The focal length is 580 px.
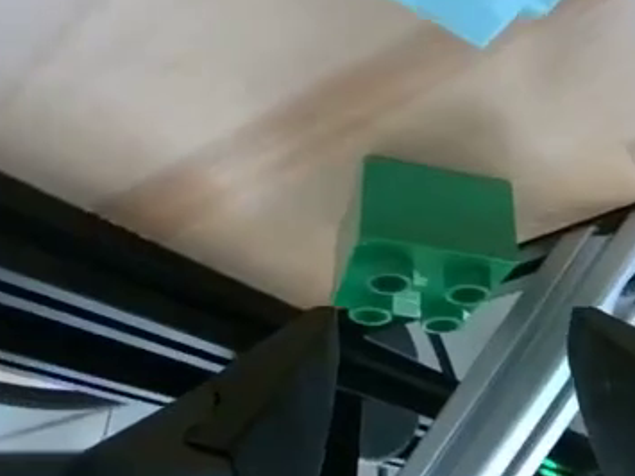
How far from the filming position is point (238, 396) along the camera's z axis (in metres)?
0.071

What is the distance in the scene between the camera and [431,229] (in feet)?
0.362

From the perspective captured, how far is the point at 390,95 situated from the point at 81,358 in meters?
0.133

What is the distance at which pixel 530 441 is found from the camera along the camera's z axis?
0.128 m

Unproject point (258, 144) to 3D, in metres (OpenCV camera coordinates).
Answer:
(-0.011, -0.019, 0.119)

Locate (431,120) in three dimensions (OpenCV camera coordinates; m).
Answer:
(0.022, -0.022, 0.107)

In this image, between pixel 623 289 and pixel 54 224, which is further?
pixel 54 224

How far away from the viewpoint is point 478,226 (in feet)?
0.369

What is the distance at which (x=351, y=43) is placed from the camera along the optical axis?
9.3 centimetres

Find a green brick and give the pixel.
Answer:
(430, 246)

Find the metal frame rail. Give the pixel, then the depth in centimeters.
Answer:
(546, 355), 12.6 centimeters

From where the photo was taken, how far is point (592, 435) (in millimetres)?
89

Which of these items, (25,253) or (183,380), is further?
(183,380)

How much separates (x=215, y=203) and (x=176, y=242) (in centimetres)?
2.5

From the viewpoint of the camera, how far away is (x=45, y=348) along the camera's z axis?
0.180m

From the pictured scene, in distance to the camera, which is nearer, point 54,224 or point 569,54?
point 569,54

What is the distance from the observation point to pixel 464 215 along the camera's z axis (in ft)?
0.371

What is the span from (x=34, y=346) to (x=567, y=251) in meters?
0.149
